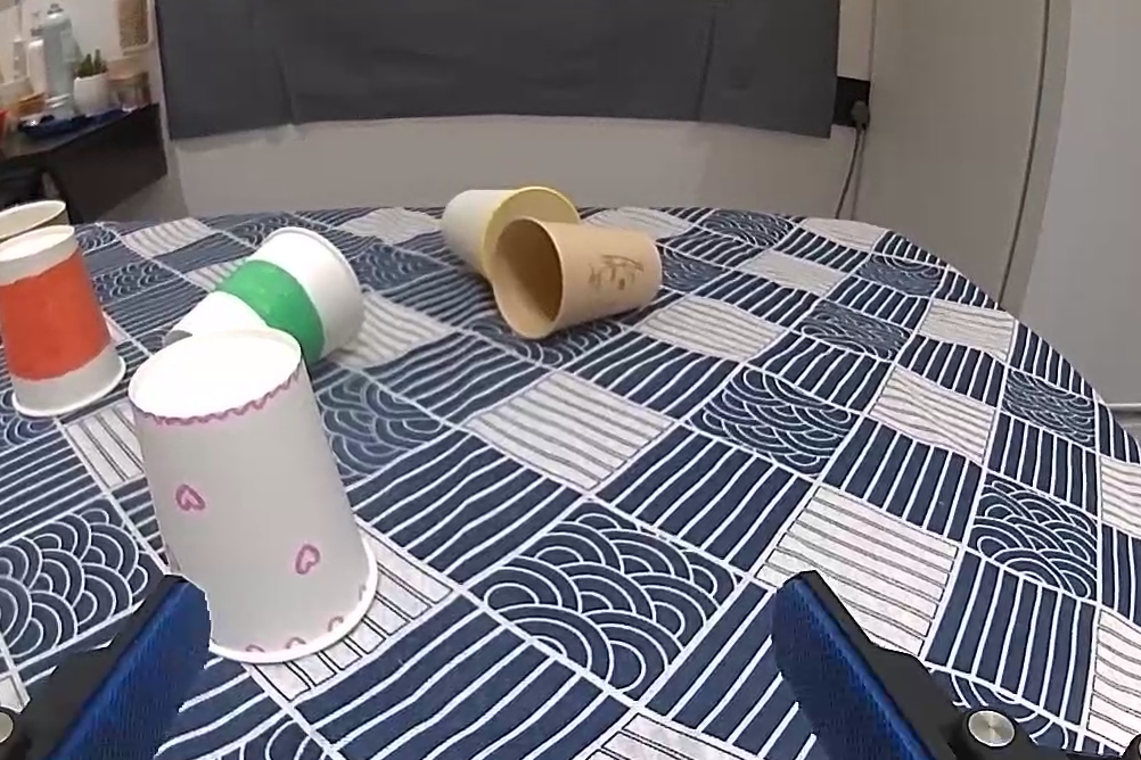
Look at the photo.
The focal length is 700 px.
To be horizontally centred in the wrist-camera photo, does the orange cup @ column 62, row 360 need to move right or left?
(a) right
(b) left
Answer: (a) right
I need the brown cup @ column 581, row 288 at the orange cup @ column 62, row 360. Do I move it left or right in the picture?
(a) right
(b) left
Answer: (b) left
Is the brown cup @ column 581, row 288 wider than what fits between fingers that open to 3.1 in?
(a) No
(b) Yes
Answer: (a) No
